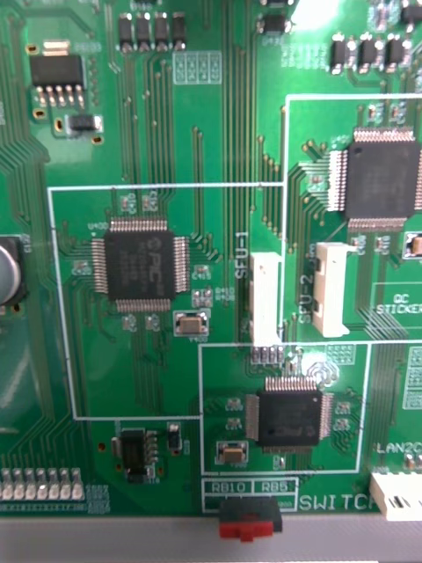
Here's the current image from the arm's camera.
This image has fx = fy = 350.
Does point (263, 394) sit beyond the 2.5 cm mark from the camera? (Y/N)
Y

Estimate depth: the board at pixel (212, 219). [centimetres]
4.9 cm

i need the depth for point (63, 387)
[centimetres]
5.4 cm

What depth does the camera see point (376, 492) at? [centimetres]
5.7 cm

Measure how far point (63, 387) and point (50, 516) are from each other. [centimetres]
2.6 cm

Give me the range from the camera to point (57, 528). [centimetres]
6.1 cm

Say whether point (277, 286) is located less than 8 cm from the camera that shot this. (Y/N)
Y

